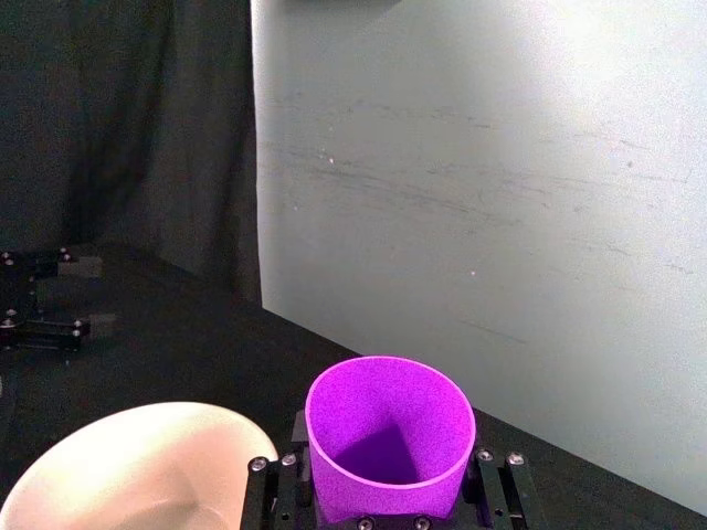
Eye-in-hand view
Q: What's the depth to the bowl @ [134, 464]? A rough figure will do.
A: 28 centimetres
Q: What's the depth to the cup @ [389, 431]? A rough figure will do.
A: 16 centimetres
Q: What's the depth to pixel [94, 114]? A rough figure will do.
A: 77 centimetres
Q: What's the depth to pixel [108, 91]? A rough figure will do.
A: 77 centimetres
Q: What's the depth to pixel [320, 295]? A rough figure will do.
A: 96 centimetres
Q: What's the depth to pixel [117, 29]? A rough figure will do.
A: 75 centimetres
